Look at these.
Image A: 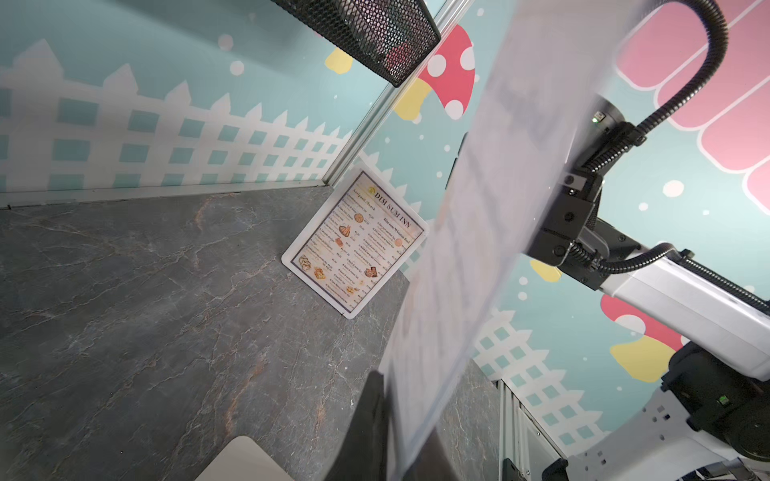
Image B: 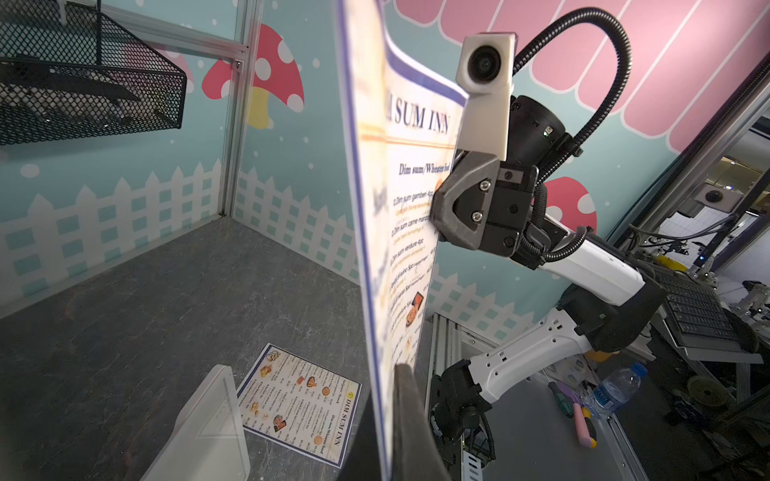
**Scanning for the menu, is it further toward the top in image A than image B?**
Yes

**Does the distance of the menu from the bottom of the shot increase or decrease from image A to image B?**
Decrease

